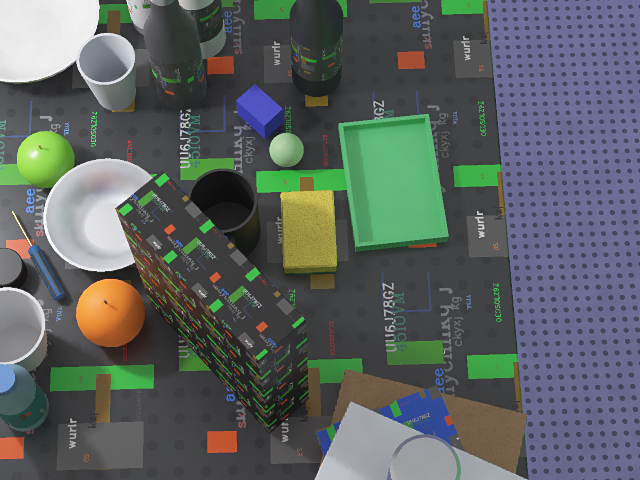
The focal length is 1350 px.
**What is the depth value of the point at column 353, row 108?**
Around 1.61 meters.

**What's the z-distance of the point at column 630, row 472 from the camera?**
Around 2.27 meters.

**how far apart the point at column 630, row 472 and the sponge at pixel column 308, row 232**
Around 1.00 meters.

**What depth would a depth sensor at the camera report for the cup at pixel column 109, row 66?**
Around 1.60 meters.

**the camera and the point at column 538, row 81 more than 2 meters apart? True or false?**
True.

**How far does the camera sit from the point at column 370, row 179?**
Around 1.57 meters.

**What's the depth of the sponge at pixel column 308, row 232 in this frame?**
Around 1.52 meters.

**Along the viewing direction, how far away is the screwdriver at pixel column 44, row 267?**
Around 1.52 meters.

